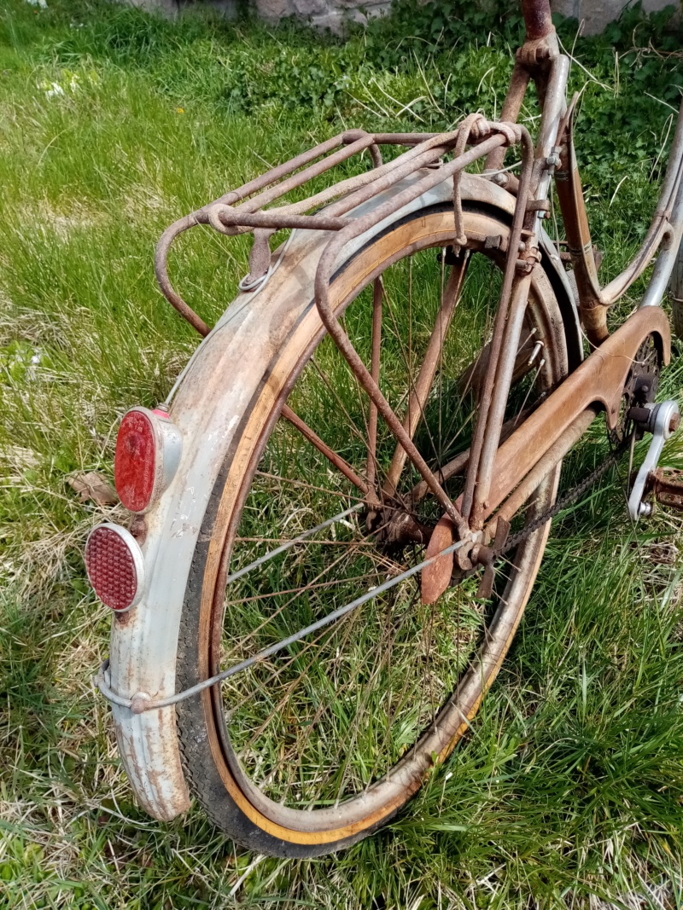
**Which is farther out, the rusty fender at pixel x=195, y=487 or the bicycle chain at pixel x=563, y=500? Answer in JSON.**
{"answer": "bicycle chain"}

